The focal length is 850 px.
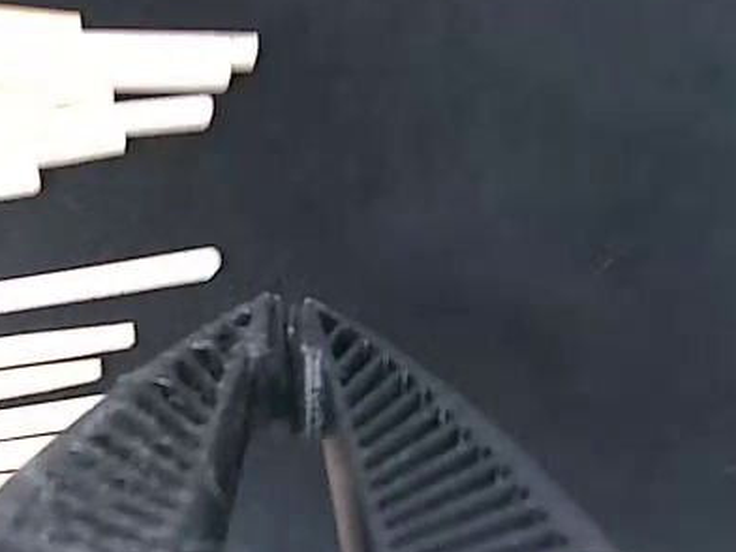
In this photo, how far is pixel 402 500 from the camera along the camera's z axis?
9.6 cm

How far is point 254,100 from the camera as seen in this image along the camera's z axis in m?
0.193

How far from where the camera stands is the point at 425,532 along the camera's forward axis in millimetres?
92

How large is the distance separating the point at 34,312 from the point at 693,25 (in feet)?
0.588

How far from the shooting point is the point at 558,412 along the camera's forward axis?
0.198 meters

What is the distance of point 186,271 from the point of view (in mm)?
182

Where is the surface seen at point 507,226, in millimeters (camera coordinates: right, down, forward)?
(33, -12, 203)

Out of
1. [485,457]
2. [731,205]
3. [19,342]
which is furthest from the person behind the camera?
[731,205]

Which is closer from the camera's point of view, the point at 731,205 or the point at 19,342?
the point at 19,342

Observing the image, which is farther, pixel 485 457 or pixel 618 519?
pixel 618 519

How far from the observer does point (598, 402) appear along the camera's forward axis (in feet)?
0.659

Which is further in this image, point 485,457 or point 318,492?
point 318,492

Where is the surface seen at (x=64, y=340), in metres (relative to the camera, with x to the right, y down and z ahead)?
(-0.061, 0.013, 0.173)

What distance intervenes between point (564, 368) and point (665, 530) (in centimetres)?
4.1

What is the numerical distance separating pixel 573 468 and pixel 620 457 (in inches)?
0.47

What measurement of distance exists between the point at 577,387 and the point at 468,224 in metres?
0.045

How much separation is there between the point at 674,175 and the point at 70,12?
0.152 meters

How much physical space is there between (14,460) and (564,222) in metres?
0.132

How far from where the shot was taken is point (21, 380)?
169 mm

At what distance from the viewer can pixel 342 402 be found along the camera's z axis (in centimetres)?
11.2

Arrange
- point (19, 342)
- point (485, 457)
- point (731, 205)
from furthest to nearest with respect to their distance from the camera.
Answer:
point (731, 205) → point (19, 342) → point (485, 457)

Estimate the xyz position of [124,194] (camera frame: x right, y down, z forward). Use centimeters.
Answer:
(-5.3, -1.8, 18.2)

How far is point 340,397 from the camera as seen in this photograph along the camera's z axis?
0.113m
